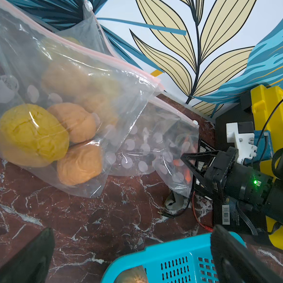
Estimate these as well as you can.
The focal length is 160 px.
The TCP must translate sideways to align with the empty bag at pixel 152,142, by 2.0 in right.
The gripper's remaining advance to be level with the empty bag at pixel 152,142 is 11.6 in.
